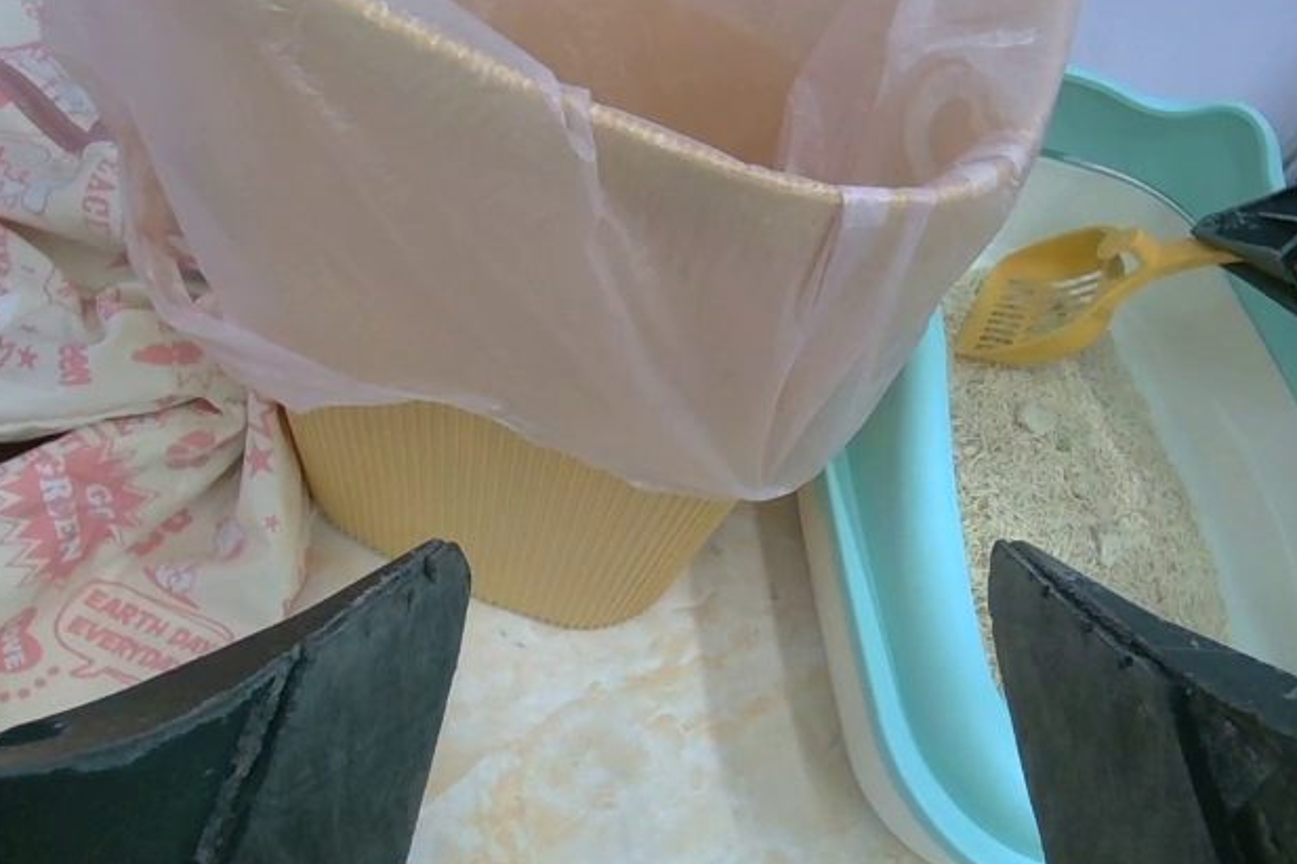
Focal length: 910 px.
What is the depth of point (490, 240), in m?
0.204
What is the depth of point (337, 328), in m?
0.246
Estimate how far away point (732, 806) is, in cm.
41.6
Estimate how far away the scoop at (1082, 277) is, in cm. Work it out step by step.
Real size ~ 6.2 cm
Opposite edges: (1061, 234), (1107, 326)
Size in pixels = sqrt((1107 - 1061)**2 + (326 - 234)**2) = 103 px
Depth = focal length * real size / size in pixels = 910 * 6.2 / 103 = 54.8 cm
